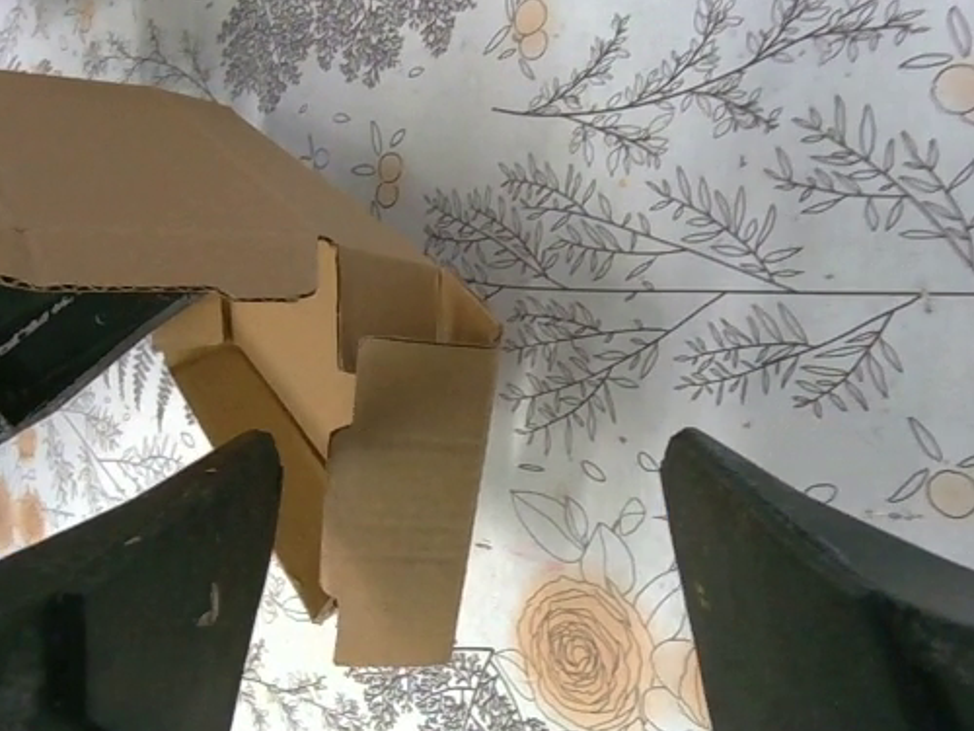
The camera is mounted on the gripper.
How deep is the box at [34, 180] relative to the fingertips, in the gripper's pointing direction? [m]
0.028 m
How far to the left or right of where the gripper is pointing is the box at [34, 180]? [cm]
left 7.2 cm
